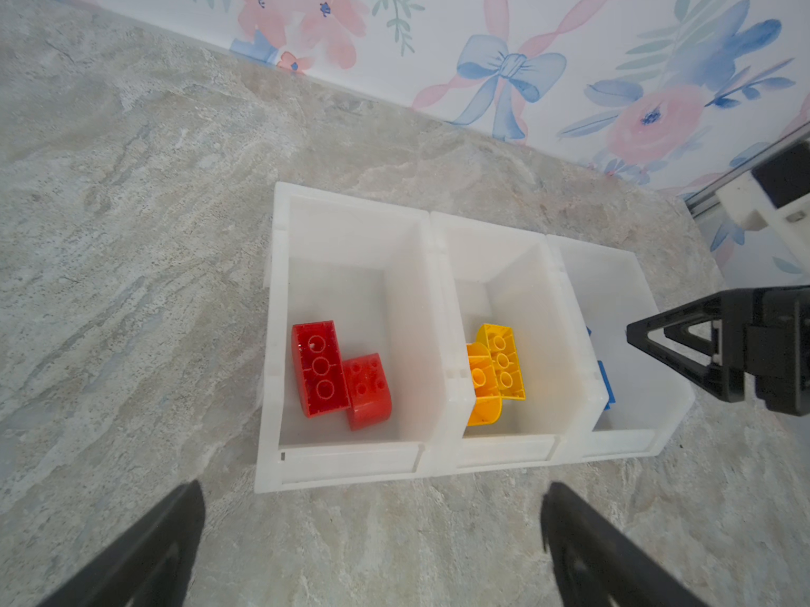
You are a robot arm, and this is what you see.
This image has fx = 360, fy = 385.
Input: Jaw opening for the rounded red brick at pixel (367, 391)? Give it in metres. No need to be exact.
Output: about 0.03 metres
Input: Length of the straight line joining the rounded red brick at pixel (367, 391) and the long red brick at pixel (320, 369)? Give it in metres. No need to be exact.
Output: about 0.04 metres
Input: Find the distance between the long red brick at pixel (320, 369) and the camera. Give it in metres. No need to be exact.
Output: about 0.27 metres
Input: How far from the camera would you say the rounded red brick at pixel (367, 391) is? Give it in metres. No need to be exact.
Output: about 0.27 metres
